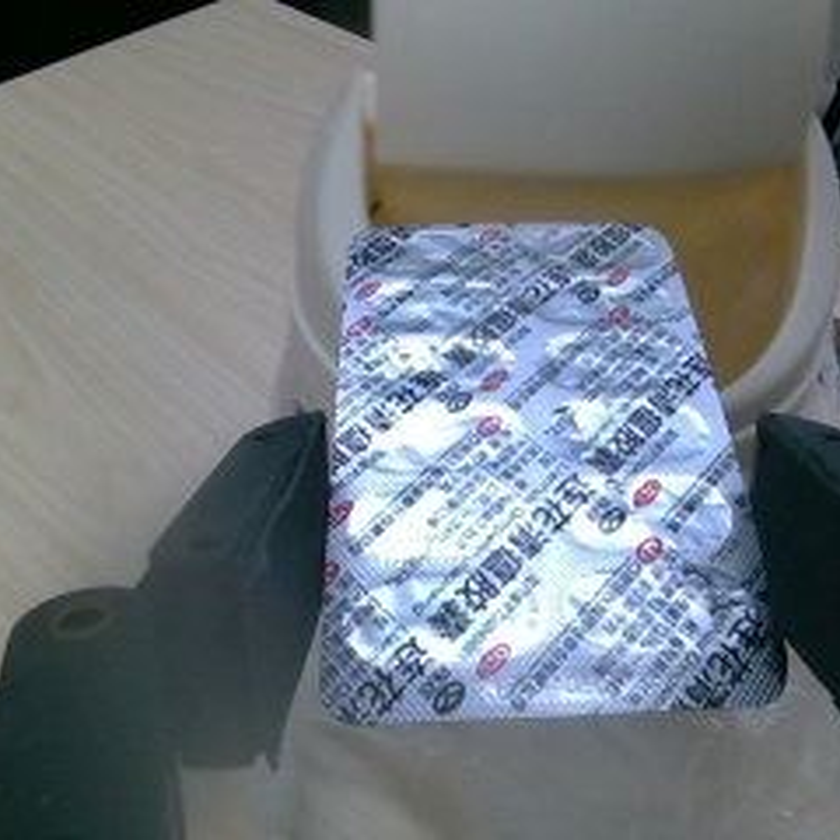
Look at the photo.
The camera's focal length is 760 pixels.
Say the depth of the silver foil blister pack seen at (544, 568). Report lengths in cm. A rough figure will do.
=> 8 cm
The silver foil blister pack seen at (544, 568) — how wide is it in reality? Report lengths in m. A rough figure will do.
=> 0.05 m
